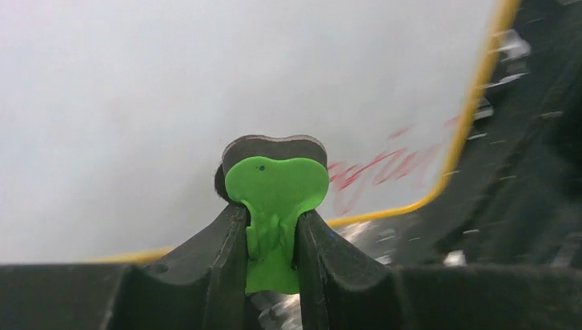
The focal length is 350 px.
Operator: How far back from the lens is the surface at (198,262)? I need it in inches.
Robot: 3.1
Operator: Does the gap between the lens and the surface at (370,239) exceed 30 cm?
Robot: no
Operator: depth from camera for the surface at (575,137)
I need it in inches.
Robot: 11.1
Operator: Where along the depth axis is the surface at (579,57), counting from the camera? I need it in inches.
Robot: 12.0
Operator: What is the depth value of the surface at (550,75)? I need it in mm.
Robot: 296
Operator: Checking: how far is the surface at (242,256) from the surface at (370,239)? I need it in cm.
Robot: 14.4
